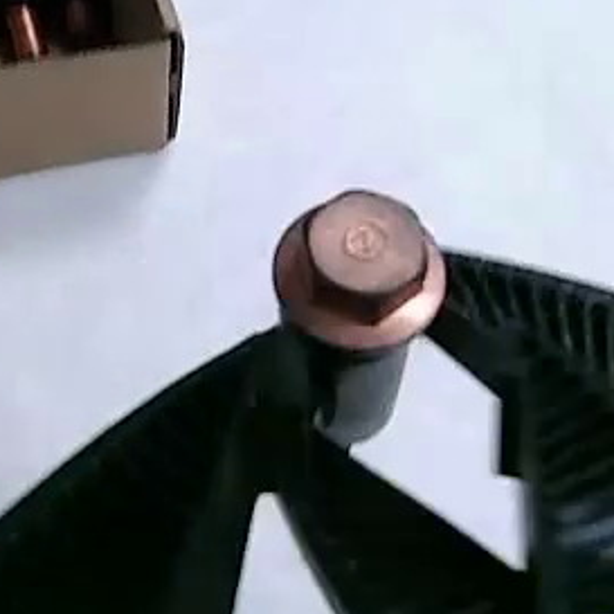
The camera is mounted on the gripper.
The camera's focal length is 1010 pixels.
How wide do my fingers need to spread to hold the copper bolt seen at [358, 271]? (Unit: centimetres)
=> 2.1
